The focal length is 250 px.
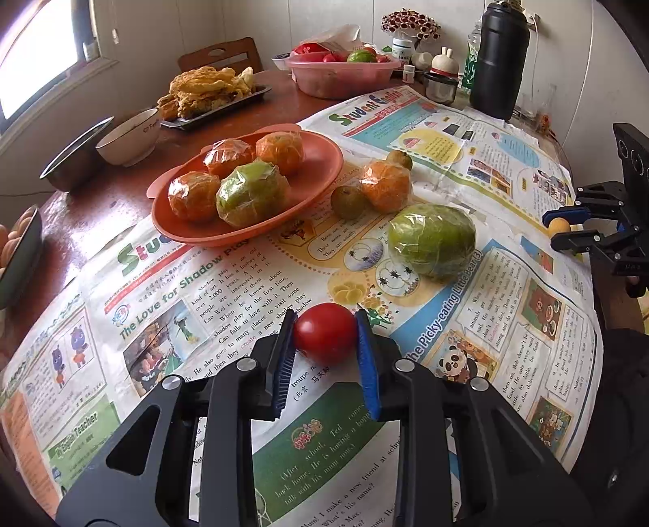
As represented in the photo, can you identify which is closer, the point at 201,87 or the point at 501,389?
the point at 501,389

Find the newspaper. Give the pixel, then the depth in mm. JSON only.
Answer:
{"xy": [227, 284], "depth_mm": 144}

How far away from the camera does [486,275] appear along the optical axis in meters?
0.144

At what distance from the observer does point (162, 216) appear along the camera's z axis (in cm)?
15.5

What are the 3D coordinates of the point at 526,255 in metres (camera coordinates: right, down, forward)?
(0.160, -0.003, 0.152)

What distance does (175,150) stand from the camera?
28.2 cm

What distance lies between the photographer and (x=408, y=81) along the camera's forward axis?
45.2 centimetres

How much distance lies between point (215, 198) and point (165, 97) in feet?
1.570

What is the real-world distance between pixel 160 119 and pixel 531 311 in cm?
48.0

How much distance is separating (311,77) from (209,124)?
0.589 ft

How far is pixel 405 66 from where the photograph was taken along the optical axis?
42.9cm

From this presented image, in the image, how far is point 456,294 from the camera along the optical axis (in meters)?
0.137

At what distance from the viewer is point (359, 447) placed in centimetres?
8.9

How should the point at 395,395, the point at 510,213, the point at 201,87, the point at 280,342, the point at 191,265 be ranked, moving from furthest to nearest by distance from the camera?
1. the point at 201,87
2. the point at 510,213
3. the point at 191,265
4. the point at 280,342
5. the point at 395,395

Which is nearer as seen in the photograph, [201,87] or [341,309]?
[341,309]

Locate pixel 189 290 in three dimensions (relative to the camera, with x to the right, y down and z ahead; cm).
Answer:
(-8.6, 2.0, 14.1)

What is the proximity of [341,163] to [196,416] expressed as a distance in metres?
0.176

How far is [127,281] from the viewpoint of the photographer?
14.3 cm
